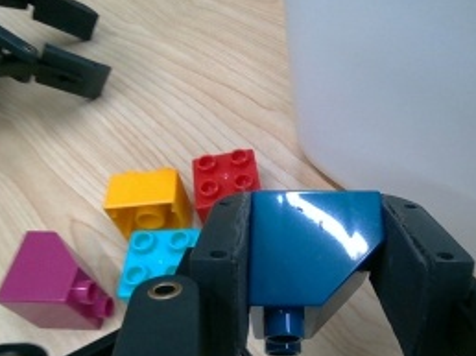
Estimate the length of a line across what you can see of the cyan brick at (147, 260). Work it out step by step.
True span ≈ 3.6 cm
Opposite edges: (120, 299), (170, 229)
Apparent span = √((170 − 120)² + (299 − 229)²) = 86 px
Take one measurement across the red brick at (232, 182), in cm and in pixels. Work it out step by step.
True span ≈ 3.1 cm
Opposite edges: (193, 189), (259, 178)
Apparent span = √((259 − 193)² + (189 − 178)²) = 67 px
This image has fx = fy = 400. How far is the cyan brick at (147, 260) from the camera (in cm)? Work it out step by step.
Distance from the camera = focal length × true span / apparent span = 400 × 3.6 / 86 = 16.7 cm
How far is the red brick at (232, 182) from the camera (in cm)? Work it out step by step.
Distance from the camera = focal length × true span / apparent span = 400 × 3.1 / 67 = 18.5 cm
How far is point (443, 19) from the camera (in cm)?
10.0
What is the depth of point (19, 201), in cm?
22.0
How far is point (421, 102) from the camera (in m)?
0.124
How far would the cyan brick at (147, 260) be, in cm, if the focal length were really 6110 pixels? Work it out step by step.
Distance from the camera = focal length × true span / apparent span = 6110 × 3.6 / 86 = 255.8 cm
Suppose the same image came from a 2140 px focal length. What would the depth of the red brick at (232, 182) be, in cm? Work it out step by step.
Distance from the camera = focal length × true span / apparent span = 2140 × 3.1 / 67 = 99.0 cm
